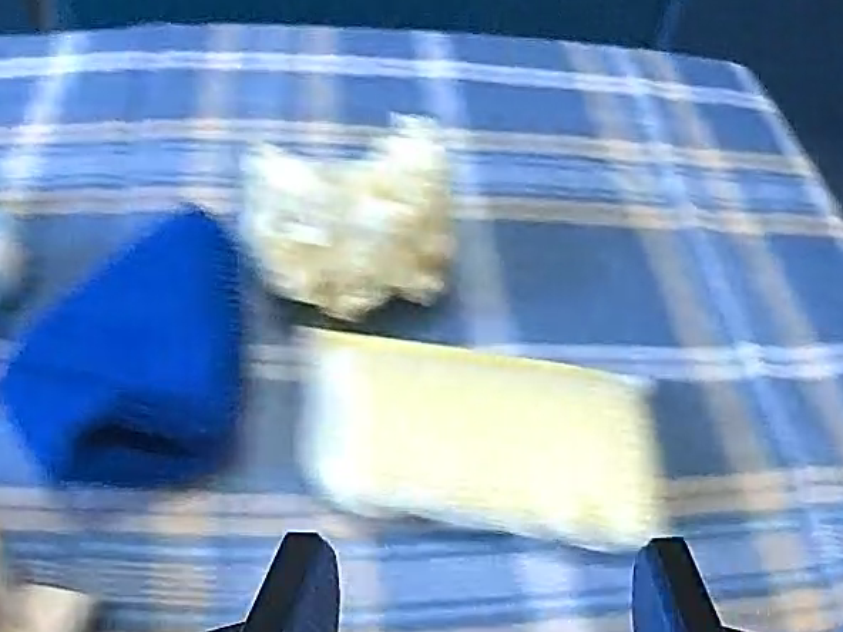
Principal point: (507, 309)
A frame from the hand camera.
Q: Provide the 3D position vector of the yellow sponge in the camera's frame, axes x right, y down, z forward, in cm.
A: (-0.2, 2.5, 21.1)
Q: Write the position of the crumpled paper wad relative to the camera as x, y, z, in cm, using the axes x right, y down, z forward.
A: (-3.6, -2.9, 22.8)
